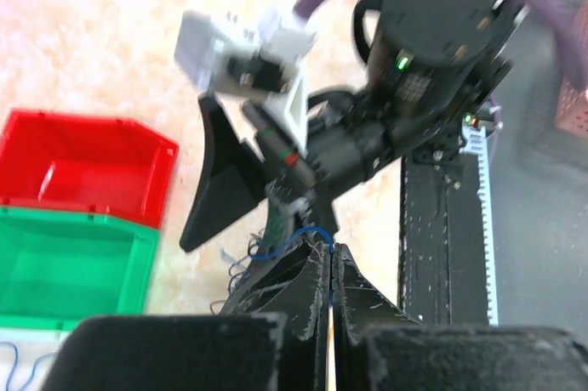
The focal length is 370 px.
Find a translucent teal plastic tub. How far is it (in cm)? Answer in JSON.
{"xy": [59, 265], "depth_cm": 44.7}
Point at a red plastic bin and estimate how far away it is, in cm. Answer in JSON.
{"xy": [78, 163], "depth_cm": 49.3}
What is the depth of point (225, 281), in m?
0.466
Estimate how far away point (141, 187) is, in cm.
49.2
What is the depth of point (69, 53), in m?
0.548
